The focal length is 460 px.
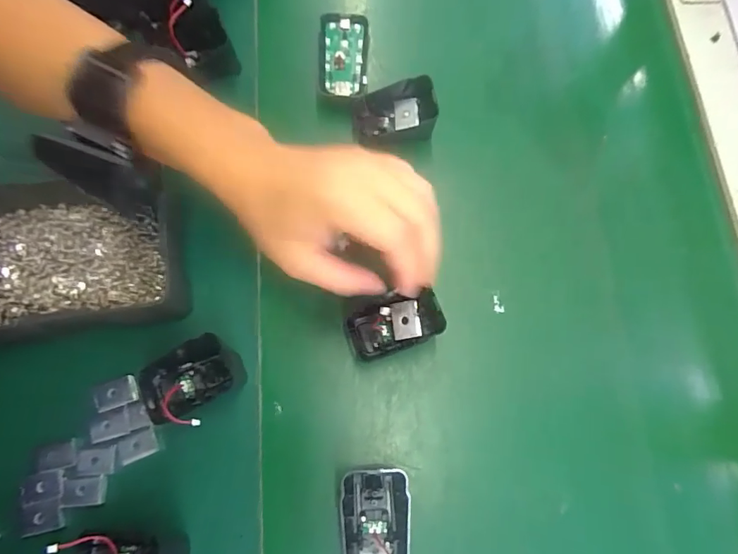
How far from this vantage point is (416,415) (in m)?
0.344

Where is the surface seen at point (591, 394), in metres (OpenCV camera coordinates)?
(0.193, 0.103, 0.391)

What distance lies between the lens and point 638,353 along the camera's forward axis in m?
0.378

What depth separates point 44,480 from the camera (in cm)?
32.1

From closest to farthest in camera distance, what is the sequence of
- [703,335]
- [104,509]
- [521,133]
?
[104,509] < [703,335] < [521,133]

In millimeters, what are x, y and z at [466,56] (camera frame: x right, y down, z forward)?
(97, -216, 474)

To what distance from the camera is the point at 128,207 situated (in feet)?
1.241

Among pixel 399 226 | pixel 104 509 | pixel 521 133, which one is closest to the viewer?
pixel 399 226

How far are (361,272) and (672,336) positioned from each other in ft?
0.889

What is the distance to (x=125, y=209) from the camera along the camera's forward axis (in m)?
0.378

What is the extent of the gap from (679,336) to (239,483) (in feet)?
1.199

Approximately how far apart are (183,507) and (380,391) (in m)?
0.162

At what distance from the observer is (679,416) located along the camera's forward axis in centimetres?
36.5

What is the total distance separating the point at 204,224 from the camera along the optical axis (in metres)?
0.382

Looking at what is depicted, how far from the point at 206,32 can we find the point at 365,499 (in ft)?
1.272

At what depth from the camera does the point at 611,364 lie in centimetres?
38.4

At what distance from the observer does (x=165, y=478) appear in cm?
32.7

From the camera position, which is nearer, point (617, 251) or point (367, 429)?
point (367, 429)

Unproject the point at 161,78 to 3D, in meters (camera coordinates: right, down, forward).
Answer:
(-0.124, -0.117, 0.288)

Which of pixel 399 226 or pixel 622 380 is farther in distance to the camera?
pixel 622 380

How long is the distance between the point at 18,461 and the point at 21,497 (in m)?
0.025

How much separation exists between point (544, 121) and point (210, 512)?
427 mm
